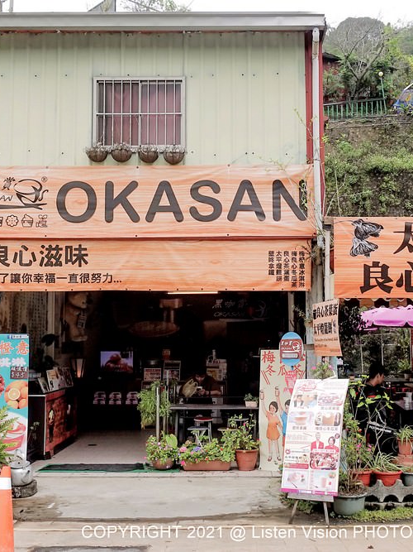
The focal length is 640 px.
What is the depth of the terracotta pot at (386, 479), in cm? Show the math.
Edges: (374, 473), (401, 473)
Physical span ≈ 32.9 cm
Span in the image = 401 − 374 = 27 px
Distance = focal length × physical span / span in the image = 640 × 32.9 / 27 = 779.9 cm
